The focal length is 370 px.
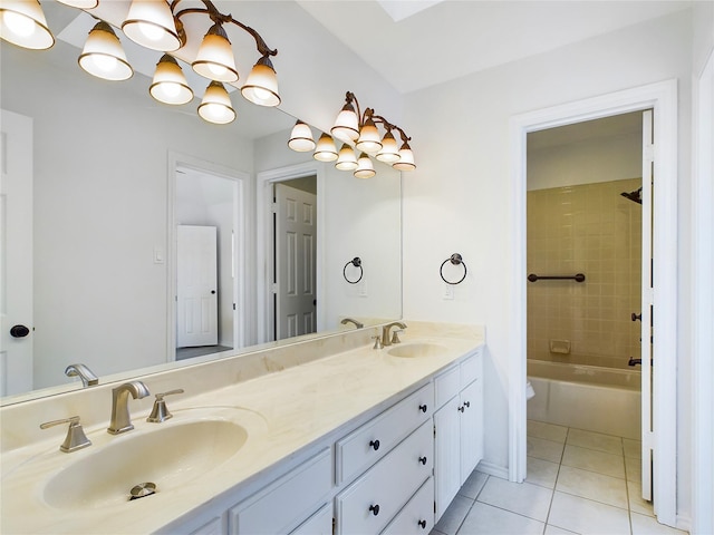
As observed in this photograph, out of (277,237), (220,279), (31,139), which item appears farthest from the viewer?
(277,237)

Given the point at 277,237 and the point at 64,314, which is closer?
the point at 64,314

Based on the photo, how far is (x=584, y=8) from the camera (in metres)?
1.76

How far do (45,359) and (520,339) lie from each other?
2150mm

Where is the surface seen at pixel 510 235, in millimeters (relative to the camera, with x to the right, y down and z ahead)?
(902, -187, 2168)

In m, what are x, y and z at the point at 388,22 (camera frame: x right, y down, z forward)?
(0.16, -1.24, 1.87)

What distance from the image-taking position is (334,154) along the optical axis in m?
2.02

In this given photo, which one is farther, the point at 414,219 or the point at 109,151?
the point at 414,219

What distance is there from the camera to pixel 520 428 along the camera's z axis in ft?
7.09

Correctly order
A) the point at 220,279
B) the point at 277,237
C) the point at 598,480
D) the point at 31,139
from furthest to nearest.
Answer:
the point at 598,480
the point at 277,237
the point at 220,279
the point at 31,139

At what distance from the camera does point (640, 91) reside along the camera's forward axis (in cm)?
183

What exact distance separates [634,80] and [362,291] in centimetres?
179

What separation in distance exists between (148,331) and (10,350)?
35cm

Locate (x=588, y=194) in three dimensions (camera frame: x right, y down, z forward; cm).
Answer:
(213, -67, 340)

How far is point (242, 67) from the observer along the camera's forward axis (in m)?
1.49

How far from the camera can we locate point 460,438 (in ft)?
6.23

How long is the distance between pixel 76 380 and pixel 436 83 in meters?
2.47

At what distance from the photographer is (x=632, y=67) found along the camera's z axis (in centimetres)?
187

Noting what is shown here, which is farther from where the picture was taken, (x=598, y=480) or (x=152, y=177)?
(x=598, y=480)

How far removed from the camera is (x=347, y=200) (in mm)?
2170

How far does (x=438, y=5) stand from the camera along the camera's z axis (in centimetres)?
175

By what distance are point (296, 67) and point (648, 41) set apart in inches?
68.9

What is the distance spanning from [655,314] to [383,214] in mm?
1574
